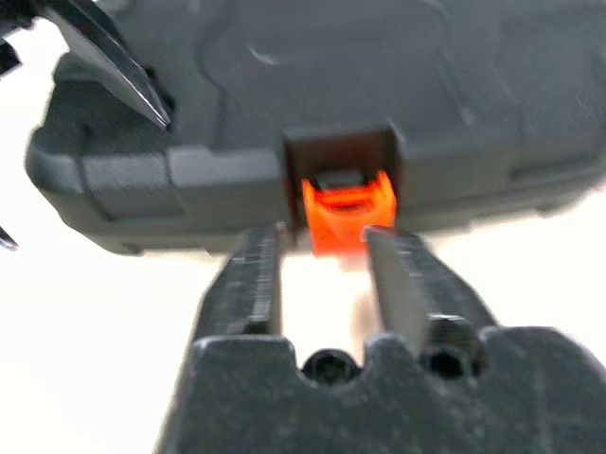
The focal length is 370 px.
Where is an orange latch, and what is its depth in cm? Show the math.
Location: (347, 210)
Edge pixels: (307, 220), (395, 209)
Size in pixels = sqrt((395 - 307)^2 + (220 - 209)^2) = 89 px
Real size ≈ 3.2 cm
Depth = focal length * real size / size in pixels = 370 * 3.2 / 89 = 13.3 cm
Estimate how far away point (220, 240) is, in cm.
14.9
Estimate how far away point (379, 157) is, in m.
0.131
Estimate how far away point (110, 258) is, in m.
0.170
